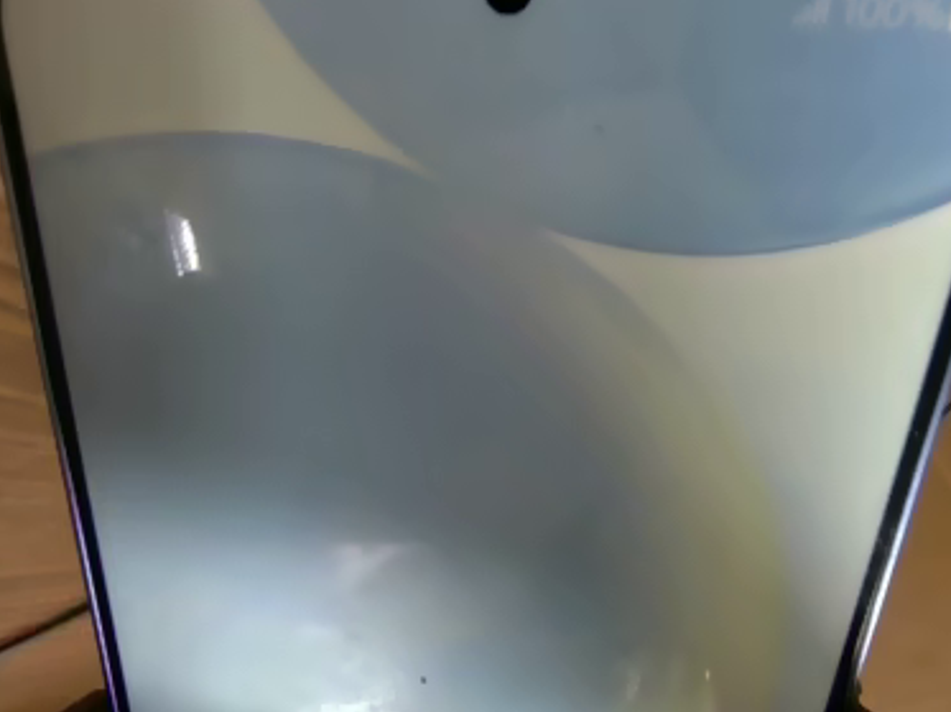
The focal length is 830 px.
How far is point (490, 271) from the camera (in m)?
0.067
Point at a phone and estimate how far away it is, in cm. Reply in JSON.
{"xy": [503, 253], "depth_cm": 6.6}
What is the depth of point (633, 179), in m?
0.063
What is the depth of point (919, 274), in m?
0.064
